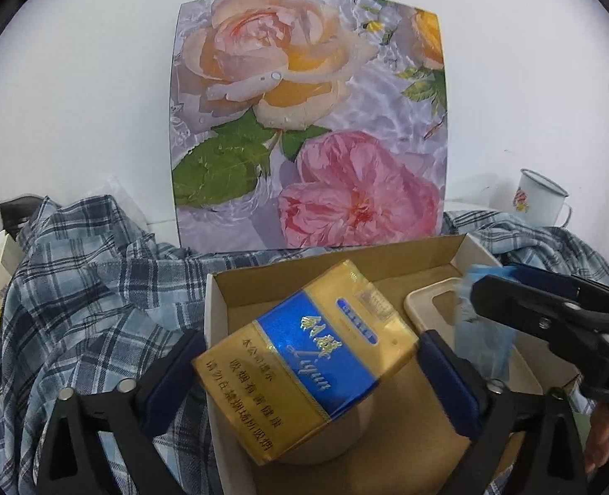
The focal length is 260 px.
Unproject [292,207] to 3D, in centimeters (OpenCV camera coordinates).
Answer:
(-1.2, -4.0, 25.1)

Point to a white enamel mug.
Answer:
(541, 199)

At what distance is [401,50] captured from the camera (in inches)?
7.88

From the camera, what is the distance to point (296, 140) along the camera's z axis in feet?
0.753

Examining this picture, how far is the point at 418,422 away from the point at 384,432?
0.079ft

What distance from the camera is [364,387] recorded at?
8.9 cm

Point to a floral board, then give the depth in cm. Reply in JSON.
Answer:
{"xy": [308, 122], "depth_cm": 22.4}

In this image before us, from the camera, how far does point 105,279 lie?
0.527 ft

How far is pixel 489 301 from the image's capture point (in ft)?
0.302

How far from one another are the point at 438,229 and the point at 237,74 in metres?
0.276

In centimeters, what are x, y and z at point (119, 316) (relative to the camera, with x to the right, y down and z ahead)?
(-15.9, 5.7, 17.1)

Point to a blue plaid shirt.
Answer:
[83,293]

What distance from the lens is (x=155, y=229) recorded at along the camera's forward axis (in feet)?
1.075

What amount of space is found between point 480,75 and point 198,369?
499 mm

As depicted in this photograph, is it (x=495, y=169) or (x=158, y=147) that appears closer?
(x=158, y=147)

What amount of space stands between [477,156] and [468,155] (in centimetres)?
2.2

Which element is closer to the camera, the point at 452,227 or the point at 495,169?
the point at 452,227

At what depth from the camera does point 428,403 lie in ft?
0.433

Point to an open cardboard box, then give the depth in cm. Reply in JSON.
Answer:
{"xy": [298, 271], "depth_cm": 19.1}

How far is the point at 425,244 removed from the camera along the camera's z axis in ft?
0.700

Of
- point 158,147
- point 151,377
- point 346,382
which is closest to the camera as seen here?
point 151,377
